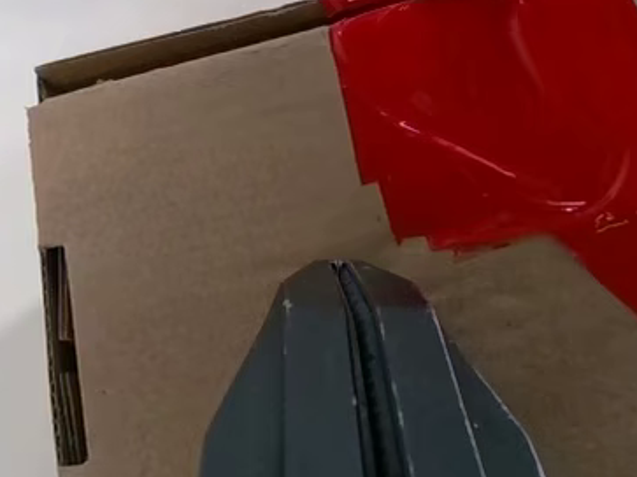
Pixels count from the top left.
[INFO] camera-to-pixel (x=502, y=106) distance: 108 millimetres
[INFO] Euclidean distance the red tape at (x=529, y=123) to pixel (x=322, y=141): 32 millimetres
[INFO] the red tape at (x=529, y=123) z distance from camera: 106 millimetres
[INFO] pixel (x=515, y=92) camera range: 108 millimetres
